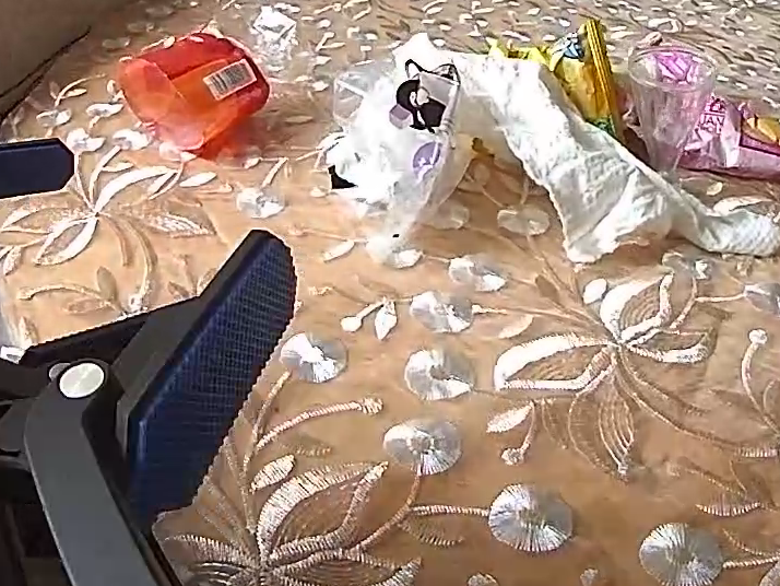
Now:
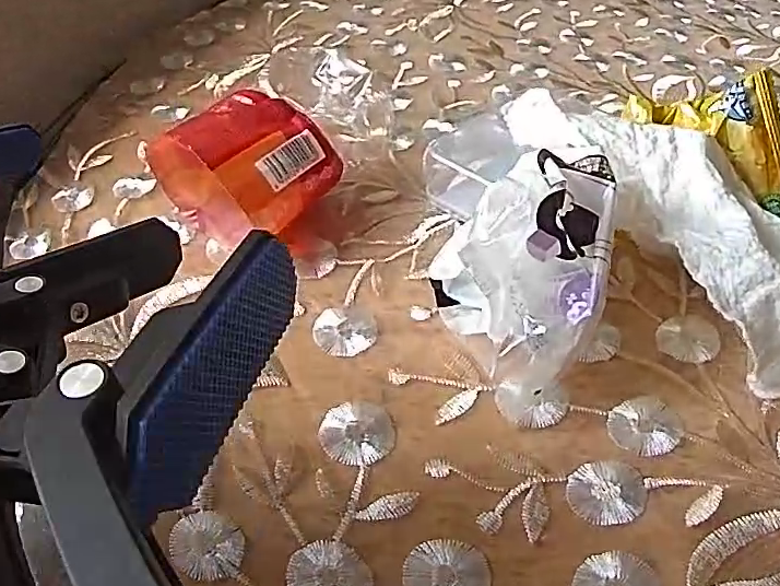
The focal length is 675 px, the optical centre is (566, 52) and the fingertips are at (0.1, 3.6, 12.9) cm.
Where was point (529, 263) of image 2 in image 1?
[390, 132]
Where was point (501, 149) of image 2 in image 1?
[385, 67]
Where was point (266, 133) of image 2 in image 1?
[212, 59]
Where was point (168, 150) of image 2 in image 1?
[137, 73]
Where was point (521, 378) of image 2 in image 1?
[385, 228]
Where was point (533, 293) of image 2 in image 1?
[393, 156]
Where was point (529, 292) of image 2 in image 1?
[390, 156]
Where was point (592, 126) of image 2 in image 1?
[456, 56]
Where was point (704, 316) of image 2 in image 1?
[538, 206]
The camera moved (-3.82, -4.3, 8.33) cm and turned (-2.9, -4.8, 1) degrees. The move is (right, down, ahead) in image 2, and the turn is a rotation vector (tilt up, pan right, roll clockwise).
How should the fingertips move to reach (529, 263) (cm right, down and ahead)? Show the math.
Same point in image 1: (390, 132)
Lens distortion: small
With the camera's turn undone = (390, 132) rotated by (2.9, 4.8, -1) degrees = (451, 99)
Parallax in y = 99 - 263 = -164 px
Pixels from centre = 99 - 52 = 47 px
Depth = (focal length × move down - pixels from centre × move ahead) / parallax = (675 × (-4.3) - 47 × 8.33) / (-164) = (-2902.5 - 391.51) / (-164) = -3294.01 / (-164) = 20.1 cm
Right of the camera ≈ -1.1 cm
Down from the camera ≈ 6.5 cm
Offset = (right, down, depth) - fingertips = (-1.1, 6.5, 20.1) - (0.1, 3.6, 12.9) = (-1.2, 2.9, 7.2) cm
Between the fingers? no
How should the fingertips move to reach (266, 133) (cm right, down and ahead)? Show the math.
Same point in image 1: (212, 59)
Lens distortion: significant, but it mostly cancels in the depth
With the camera's turn undone = (212, 59) rotated by (2.9, 4.8, -1) degrees = (281, 31)
Parallax in y = 31 - 133 = -102 px
Pixels from centre = 31 - 52 = -21 px
Depth = (focal length × move down - pixels from centre × move ahead) / parallax = (675 × (-4.3) - (-21) × 8.33) / (-102) = (-2902.5 - (-174.93)) / (-102) = -2727.57 / (-102) = 26.7 cm
Right of the camera ≈ -12.9 cm
Down from the camera ≈ 3.5 cm
Offset = (right, down, depth) - fingertips = (-12.9, 3.5, 26.7) - (0.1, 3.6, 12.9) = (-13.0, -0.1, 13.8) cm
Between the fingers? no
